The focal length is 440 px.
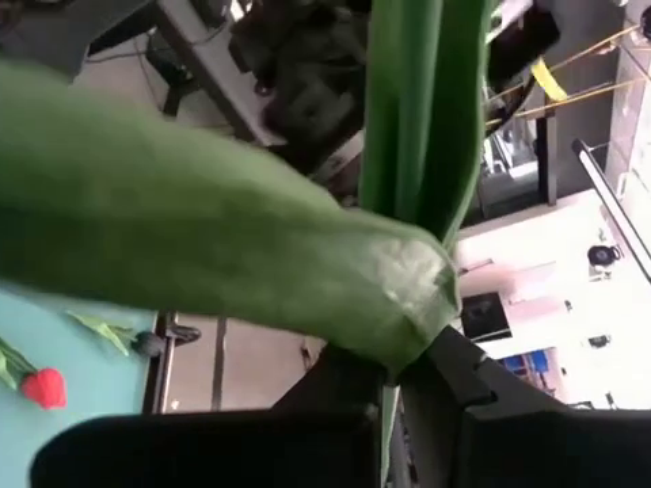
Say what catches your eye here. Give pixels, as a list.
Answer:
- broad leaf [187,231]

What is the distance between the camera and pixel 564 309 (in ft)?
12.866

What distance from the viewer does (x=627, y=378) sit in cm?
350.3

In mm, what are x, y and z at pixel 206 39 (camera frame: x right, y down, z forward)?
(-227, -394, 864)

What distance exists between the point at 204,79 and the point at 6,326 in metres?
0.570

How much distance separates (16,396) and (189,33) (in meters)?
0.638

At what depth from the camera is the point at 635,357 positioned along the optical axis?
3.490 meters

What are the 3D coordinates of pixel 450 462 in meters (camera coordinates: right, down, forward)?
(0.019, 0.032, 0.063)

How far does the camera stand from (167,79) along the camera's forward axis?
263.7cm

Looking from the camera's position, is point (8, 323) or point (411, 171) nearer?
point (411, 171)

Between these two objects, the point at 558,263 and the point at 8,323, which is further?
the point at 558,263

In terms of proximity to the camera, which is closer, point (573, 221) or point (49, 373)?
point (49, 373)

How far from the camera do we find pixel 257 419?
0.036 metres

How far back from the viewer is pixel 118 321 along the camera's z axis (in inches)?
24.95

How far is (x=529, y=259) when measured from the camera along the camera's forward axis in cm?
423.7

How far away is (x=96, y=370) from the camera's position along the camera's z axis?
23.03 inches

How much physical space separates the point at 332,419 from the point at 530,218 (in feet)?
15.714

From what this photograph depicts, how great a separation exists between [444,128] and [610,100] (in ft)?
13.595
